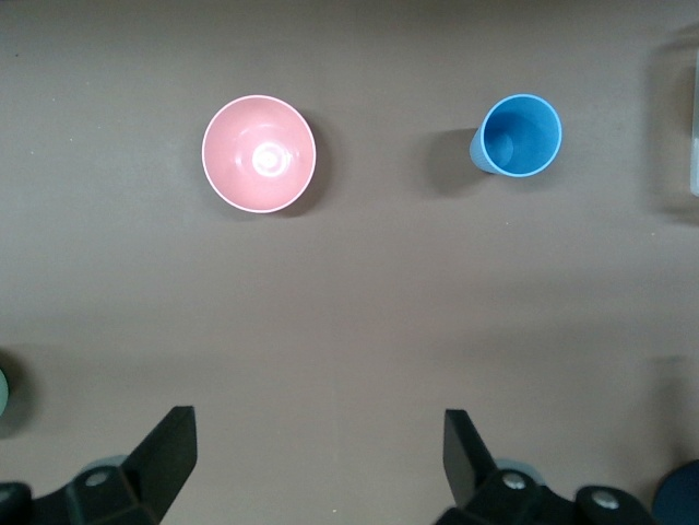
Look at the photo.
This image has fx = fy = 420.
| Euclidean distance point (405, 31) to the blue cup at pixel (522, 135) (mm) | 195 |
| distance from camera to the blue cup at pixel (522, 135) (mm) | 503 |
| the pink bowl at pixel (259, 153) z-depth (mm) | 537 |
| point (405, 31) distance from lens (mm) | 525 |
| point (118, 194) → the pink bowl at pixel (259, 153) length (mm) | 203 |
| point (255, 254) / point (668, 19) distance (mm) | 593 |
